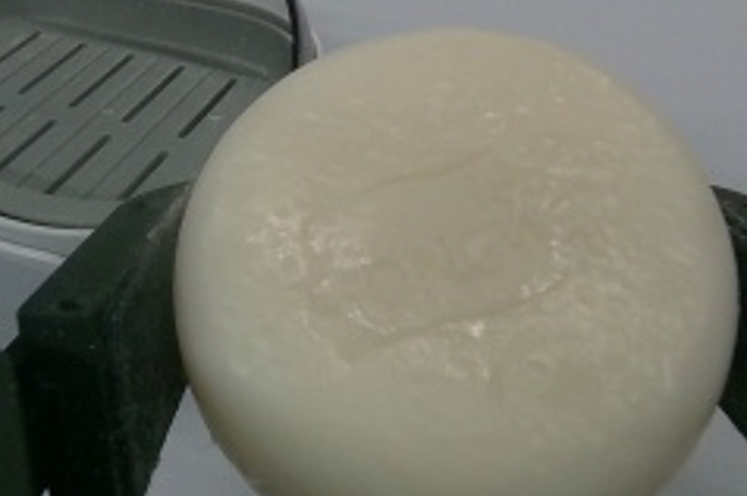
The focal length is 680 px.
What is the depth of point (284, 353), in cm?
6.9
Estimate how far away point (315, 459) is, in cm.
6.6
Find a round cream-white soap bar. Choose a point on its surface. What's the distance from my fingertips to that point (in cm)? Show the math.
Where the fingertips would meet: at (435, 230), depth ≈ 11.2 cm
Round cream-white soap bar: at (453, 271), depth ≈ 7.2 cm
Forward = object depth - fingertip depth = 7.2 - 11.2 = -4.0 cm
Right of the fingertips ≈ -0.1 cm
Down from the fingertips ≈ 0.2 cm
Distance = sqrt(forward^2 + right^2 + down^2) = sqrt((-4.0)^2 + (-0.1)^2 + 0.2^2) = 4.0 cm
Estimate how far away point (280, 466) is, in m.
0.07
